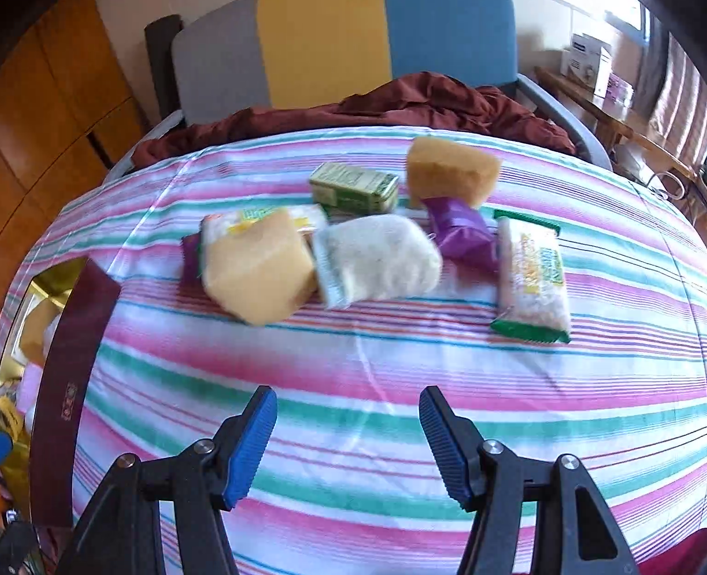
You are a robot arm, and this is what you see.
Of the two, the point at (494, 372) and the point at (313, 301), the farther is the point at (313, 301).
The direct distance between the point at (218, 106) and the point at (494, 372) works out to 108 centimeters.
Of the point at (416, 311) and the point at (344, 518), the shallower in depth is the point at (344, 518).
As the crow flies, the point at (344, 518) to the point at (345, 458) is 3 centimeters.
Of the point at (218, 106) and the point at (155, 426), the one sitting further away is the point at (218, 106).
